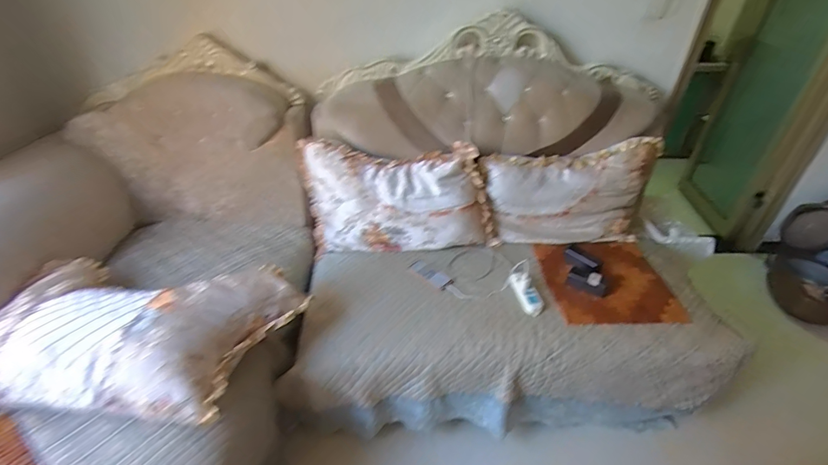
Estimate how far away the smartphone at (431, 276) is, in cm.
145.9
